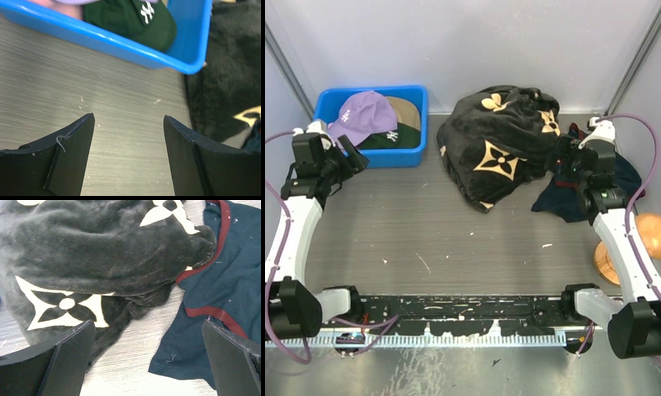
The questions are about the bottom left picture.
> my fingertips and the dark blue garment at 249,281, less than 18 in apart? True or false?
true
